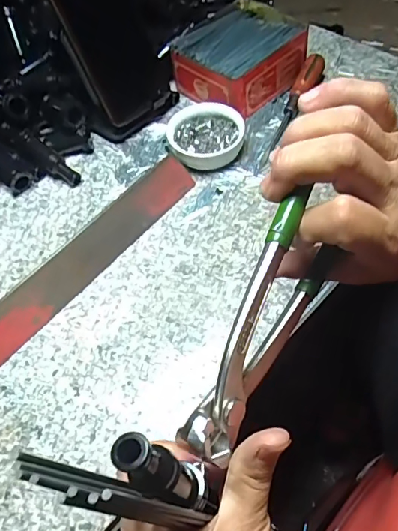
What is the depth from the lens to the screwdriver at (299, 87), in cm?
47.9
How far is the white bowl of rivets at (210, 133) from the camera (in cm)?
45.7
